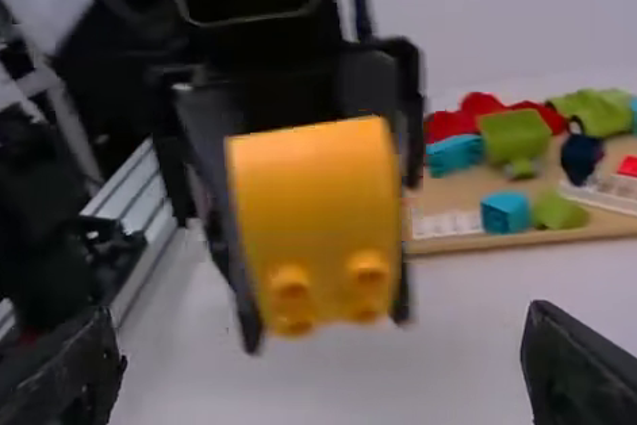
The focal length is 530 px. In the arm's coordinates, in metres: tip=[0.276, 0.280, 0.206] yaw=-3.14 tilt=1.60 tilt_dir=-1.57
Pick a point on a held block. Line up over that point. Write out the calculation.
Held block: at (319, 219)
Going straight down, the gripper lands: below the image
Offset right in the image ≈ 0.002 m
Offset up in the image ≈ 0.014 m
Image right, in the arm's axes = (cos(yaw), sin(yaw)) = (cos(-3.14), sin(-3.14)) = (-1.000, -0.002)
Image up, in the arm's axes = (-sin(yaw), cos(yaw)) = (0.002, -1.000)
Move = offset right * image right + offset up * image up = 0.002 * (-1.000, -0.002) + 0.014 * (0.002, -1.000) = (-0.002, -0.014) m
Goal = tip + move = (0.276, 0.280) + (-0.002, -0.014) = (0.274, 0.266) m
Distance to move = sqrt((-0.002)^2 + (-0.014)^2) = 0.014 m
Lined up already (within 0.02 m)? 0.014 < 0.02, so yes
